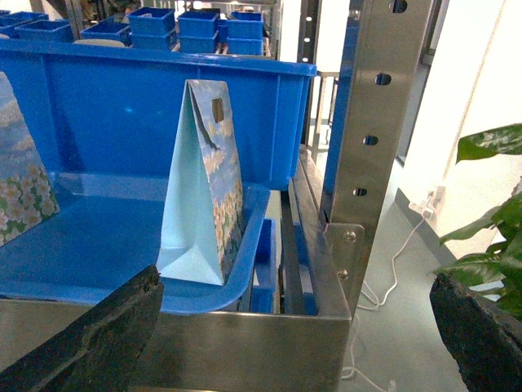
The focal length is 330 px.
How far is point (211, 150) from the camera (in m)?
0.245
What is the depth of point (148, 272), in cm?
9.1
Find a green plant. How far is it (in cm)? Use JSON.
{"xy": [509, 214], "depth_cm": 83.7}
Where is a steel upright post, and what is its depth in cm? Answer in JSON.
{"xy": [370, 122], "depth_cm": 26.9}
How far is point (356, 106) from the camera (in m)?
0.263
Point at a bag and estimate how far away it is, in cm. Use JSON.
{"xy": [204, 192], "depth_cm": 24.3}
